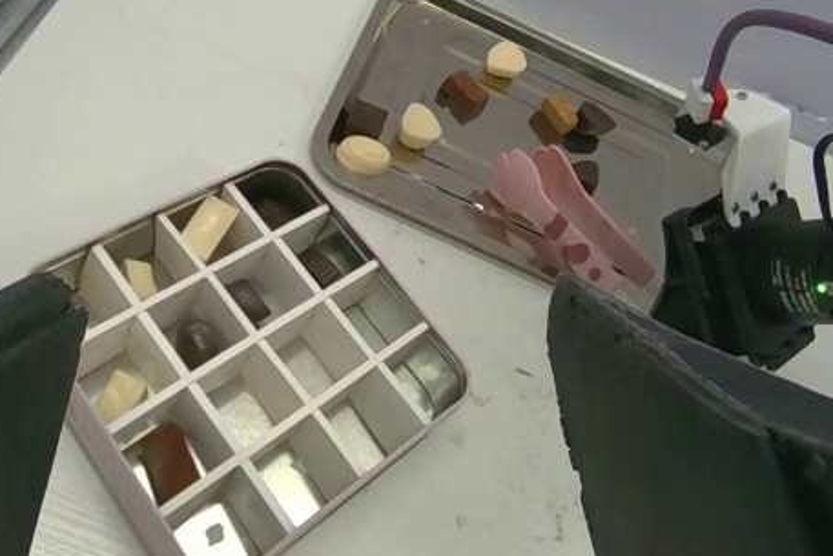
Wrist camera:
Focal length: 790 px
Q1. Sorting the image centre and the brown chunk at (163,447) by x ascending, which comes first, the centre or the object?
A1. The object

Q2. To line up the gripper with the dark chunk at (243,292), which way, right or left, should the gripper be moved in the camera's view?
A2. Left

Q3. Which half of the photo should I crop off to remove the dark chunk at (243,292), right or left?
A3. Left

